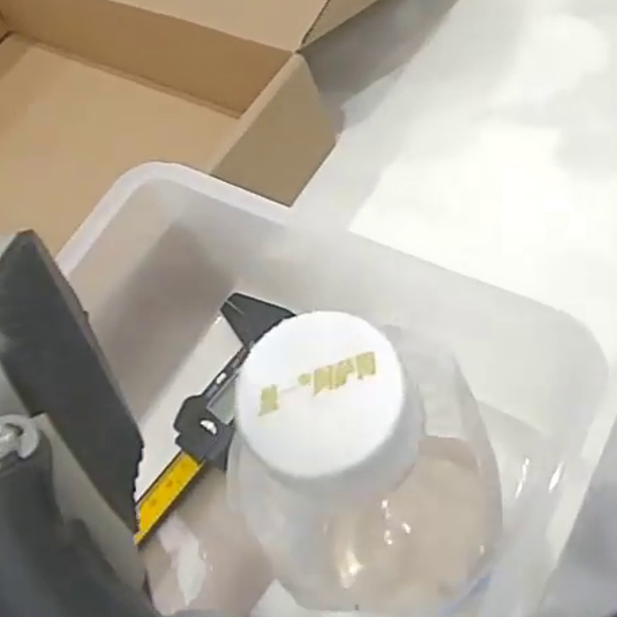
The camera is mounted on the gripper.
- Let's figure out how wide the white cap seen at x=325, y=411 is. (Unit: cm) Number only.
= 2.9
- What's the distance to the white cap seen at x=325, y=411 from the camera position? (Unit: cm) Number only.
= 10.6
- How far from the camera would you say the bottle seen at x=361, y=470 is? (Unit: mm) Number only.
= 103
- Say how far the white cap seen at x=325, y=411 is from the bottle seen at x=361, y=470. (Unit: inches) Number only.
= 0.4
